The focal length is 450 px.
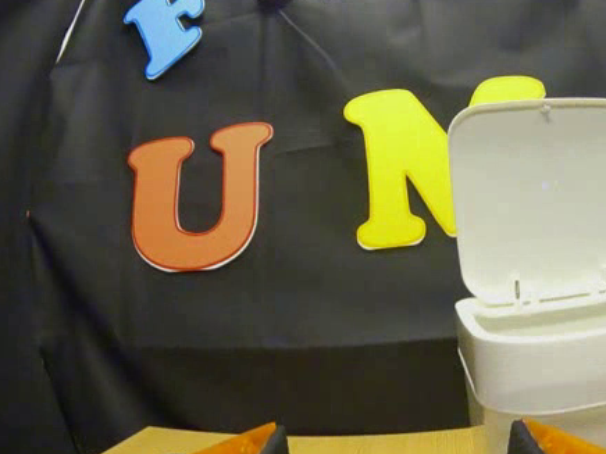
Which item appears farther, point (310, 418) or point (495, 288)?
point (310, 418)

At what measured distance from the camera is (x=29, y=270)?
0.770 meters

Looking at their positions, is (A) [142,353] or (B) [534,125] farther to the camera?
(A) [142,353]

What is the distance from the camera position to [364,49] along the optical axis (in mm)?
756

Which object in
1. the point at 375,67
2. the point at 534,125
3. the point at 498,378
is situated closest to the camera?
the point at 498,378

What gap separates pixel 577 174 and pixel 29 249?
92.0cm

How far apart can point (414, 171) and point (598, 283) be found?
1.340 ft

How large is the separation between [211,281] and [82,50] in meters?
0.735

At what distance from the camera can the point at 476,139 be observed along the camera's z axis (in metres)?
0.340

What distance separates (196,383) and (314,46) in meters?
0.711

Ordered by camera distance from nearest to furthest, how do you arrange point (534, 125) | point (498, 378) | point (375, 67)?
point (498, 378)
point (534, 125)
point (375, 67)

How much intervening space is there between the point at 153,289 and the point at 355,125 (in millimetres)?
466

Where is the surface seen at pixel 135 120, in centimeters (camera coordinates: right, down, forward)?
(-34.5, -24.0, 82.9)

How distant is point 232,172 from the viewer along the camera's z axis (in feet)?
2.485

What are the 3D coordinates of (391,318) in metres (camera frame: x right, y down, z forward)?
(0.130, 0.157, 0.644)

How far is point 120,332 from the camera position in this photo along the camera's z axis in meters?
0.734

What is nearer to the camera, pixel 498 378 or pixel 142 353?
pixel 498 378

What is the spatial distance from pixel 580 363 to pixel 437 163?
22.02 inches

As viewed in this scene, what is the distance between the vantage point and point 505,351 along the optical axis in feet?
0.579

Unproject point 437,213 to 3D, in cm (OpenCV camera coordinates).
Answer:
(20.6, -2.6, 66.3)

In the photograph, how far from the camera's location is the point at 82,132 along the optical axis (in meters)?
0.843

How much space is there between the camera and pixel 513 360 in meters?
0.173

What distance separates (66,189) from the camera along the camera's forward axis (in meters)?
0.813
